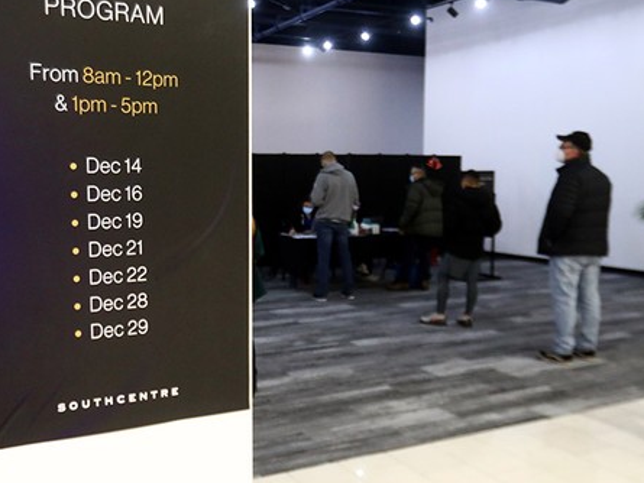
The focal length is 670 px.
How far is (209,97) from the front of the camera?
195cm

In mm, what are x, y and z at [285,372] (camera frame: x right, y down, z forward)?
(-262, 921, 4732)

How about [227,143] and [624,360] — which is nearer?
[227,143]

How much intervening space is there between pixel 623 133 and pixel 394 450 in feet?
23.0

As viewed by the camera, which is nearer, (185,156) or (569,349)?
(185,156)

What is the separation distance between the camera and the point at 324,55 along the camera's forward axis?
12.9 m

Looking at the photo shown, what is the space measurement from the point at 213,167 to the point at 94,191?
0.36m

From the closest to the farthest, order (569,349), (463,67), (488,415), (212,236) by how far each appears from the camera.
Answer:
(212,236), (488,415), (569,349), (463,67)

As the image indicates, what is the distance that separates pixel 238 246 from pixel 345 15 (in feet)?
34.9

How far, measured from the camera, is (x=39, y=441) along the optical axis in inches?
69.4

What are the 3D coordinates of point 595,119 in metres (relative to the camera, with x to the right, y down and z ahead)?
(3.61, -1.63, 9.33)

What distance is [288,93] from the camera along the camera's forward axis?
1257 centimetres

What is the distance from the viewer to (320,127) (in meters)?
12.9

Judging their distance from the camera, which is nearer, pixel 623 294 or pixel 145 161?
pixel 145 161

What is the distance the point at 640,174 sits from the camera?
8.88 m

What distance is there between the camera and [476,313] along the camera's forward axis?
6.82m

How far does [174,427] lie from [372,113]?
12.1 meters

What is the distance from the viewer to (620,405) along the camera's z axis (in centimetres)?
422

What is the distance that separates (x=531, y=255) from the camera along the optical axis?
10.5 meters

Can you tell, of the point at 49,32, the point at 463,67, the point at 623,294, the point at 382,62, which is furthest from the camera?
the point at 382,62

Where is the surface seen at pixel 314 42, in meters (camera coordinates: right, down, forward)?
(-0.16, -3.80, 12.86)

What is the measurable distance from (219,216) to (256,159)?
6890 millimetres

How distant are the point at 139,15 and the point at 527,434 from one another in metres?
2.99
